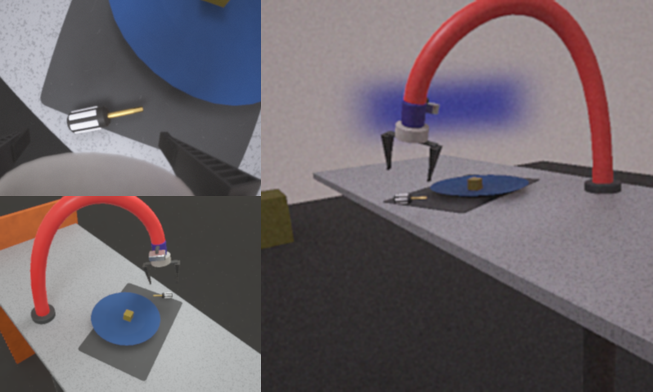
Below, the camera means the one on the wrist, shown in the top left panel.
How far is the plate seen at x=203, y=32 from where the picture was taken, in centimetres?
20.4 cm

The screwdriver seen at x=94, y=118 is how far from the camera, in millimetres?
198 mm

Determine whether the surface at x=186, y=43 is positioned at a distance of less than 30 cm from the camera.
Yes

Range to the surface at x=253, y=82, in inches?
7.5 in

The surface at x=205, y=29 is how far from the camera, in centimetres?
20.4 cm

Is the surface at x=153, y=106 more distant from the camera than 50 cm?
No

